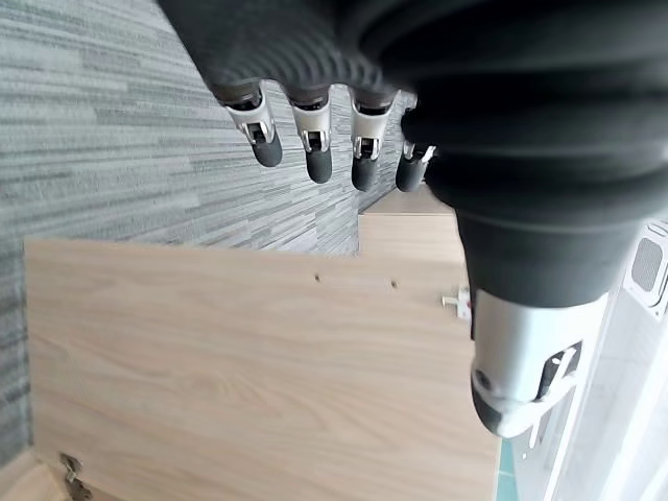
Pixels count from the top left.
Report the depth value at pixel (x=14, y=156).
57.6 cm

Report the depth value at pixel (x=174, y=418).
47.9 cm

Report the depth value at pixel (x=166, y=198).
87.7 cm

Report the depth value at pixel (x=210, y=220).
102.3 cm

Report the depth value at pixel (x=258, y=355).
42.2 cm

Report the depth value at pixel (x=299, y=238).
154.1 cm

